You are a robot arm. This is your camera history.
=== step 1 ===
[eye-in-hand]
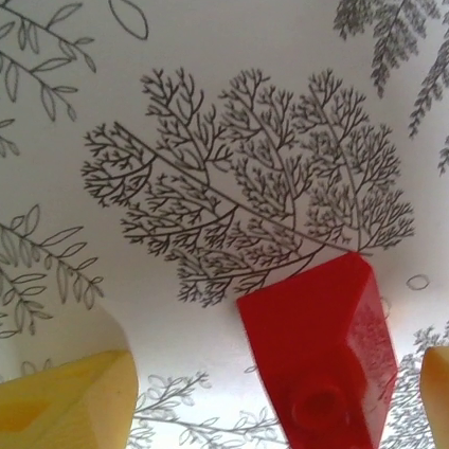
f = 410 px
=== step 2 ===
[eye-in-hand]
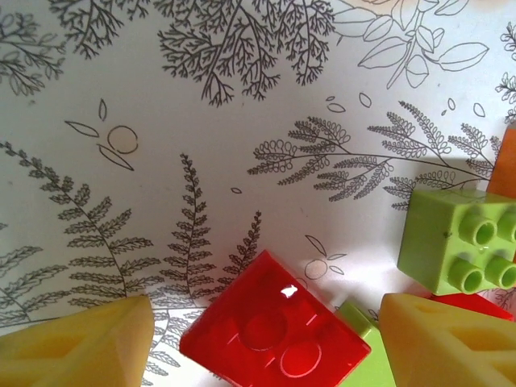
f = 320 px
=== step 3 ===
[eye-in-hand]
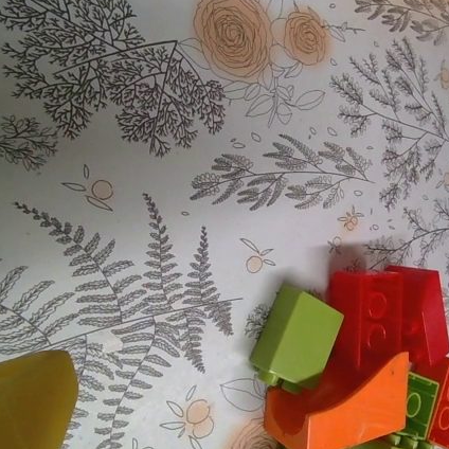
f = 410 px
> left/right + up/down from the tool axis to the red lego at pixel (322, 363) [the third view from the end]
right by 8mm, up by 10mm
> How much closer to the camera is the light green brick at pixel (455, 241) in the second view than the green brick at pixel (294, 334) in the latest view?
84mm
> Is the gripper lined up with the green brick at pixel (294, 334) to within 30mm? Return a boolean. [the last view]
false
